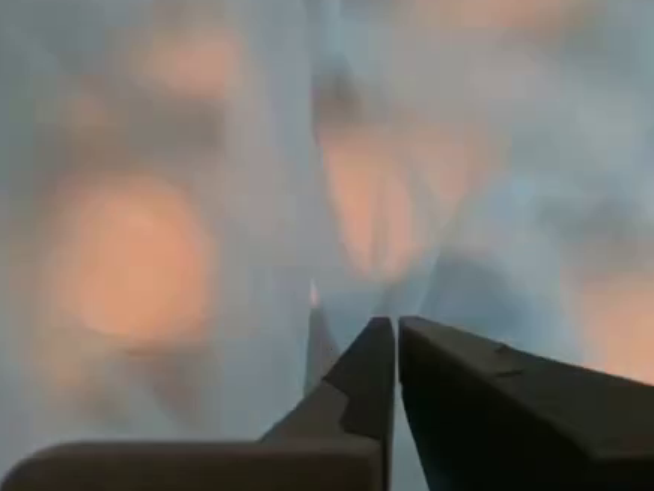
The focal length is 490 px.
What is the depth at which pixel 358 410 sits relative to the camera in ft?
0.21

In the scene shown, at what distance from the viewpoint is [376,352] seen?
0.280 ft

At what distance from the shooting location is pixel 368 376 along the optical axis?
76 mm

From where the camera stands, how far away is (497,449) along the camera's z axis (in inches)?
2.16

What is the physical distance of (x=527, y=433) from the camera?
0.06 meters

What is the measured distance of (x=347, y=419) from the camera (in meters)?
0.06

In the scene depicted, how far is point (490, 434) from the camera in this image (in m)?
0.06

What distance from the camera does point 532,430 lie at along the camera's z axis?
2.29 inches

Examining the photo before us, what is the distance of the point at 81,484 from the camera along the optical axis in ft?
0.12
